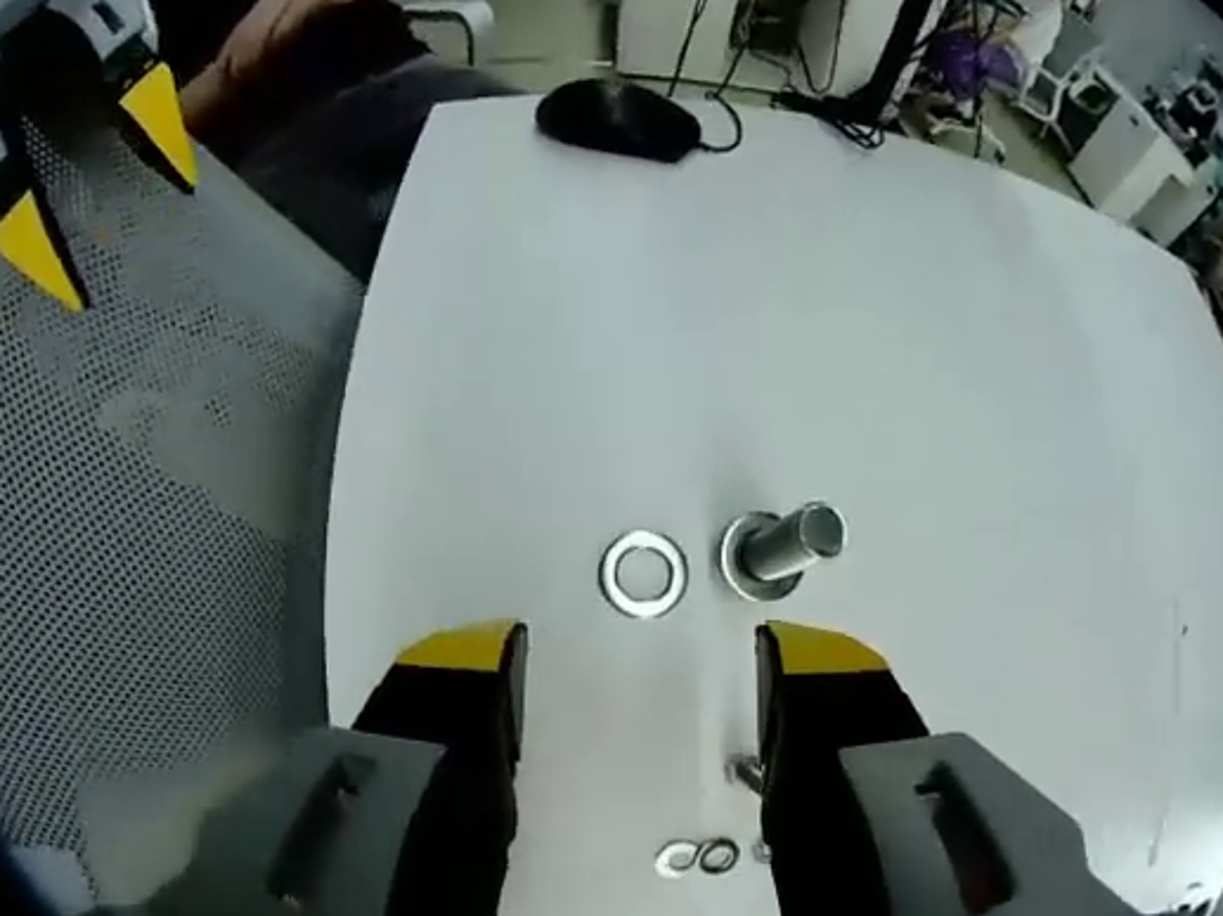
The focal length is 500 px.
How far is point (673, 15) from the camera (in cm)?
149.9
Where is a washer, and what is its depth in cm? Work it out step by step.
Pixel: (642, 540)
Edges: (614, 604), (672, 545)
Apparent span = √((672 − 614)² + (604 − 545)²) = 83 px
True span ≈ 3.5 cm
Depth = focal length × true span ÷ apparent span = 500 × 3.5 ÷ 83 = 21.1 cm
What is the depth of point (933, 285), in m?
0.285
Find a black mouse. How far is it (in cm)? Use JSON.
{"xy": [604, 114], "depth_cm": 29.1}
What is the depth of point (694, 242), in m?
0.277
